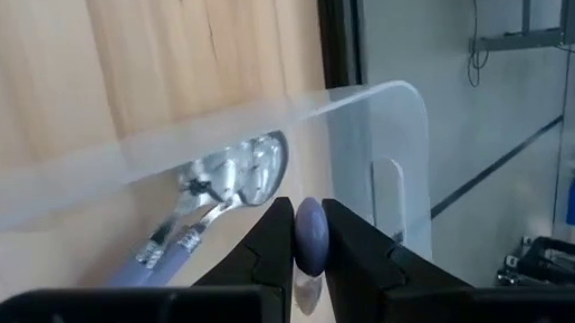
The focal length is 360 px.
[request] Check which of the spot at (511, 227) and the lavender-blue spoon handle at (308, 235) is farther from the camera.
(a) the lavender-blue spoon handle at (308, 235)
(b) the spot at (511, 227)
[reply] (b) the spot at (511, 227)
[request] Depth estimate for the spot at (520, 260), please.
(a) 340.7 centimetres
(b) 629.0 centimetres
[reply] (a) 340.7 centimetres
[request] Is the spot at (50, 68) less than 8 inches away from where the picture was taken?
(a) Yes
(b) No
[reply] (a) Yes
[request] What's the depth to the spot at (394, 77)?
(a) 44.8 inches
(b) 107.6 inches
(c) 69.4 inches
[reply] (c) 69.4 inches
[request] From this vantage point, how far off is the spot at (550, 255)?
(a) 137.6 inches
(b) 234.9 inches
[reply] (a) 137.6 inches
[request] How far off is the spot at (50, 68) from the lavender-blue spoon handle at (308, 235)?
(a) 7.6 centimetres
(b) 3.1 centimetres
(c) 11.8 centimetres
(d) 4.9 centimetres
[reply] (c) 11.8 centimetres
